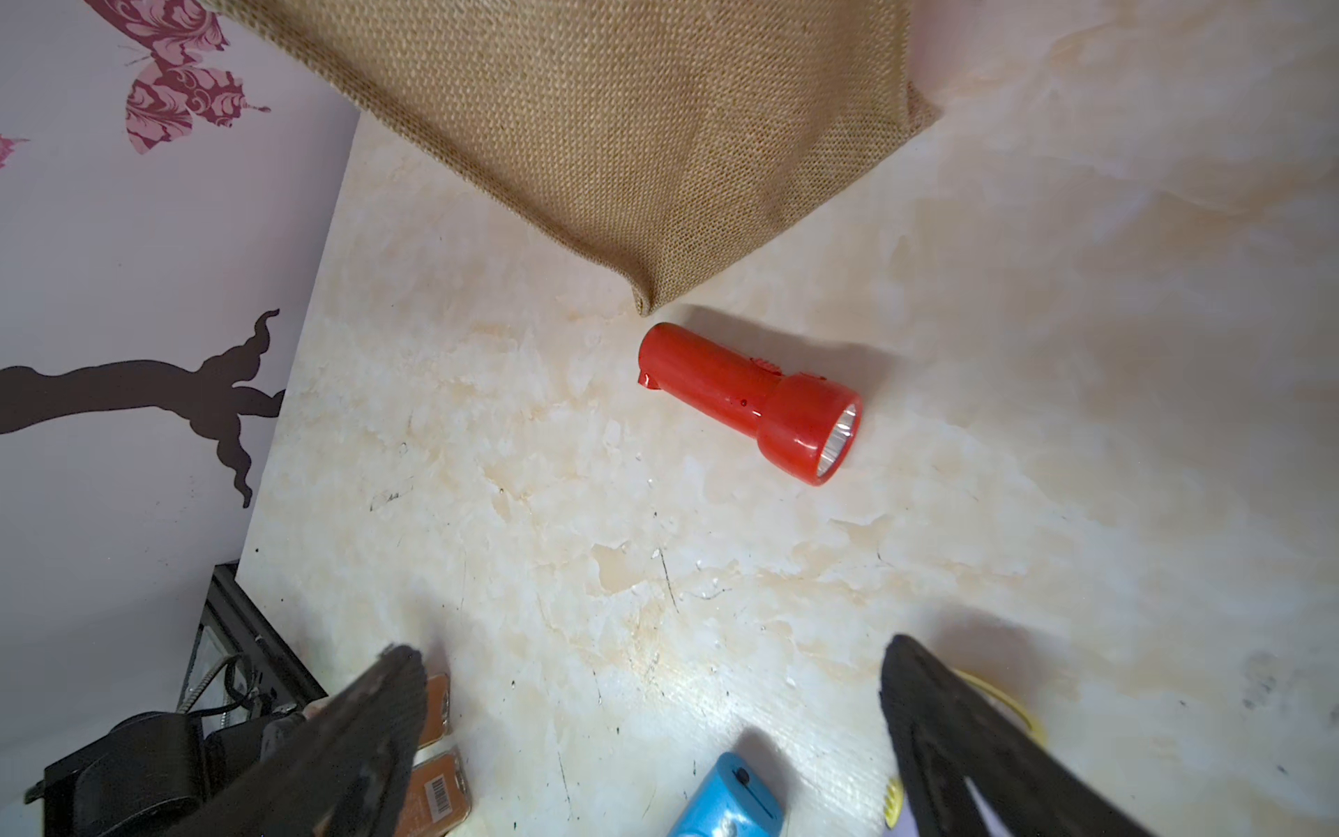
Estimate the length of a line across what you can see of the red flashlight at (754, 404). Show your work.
Real span: about 12.1 cm
Edge pixels: (639, 357), (850, 444)
Span in the image = sqrt((850 - 639)^2 + (444 - 357)^2) = 228 px
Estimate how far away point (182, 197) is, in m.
0.544
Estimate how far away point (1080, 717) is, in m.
0.178
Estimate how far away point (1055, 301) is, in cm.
20.2
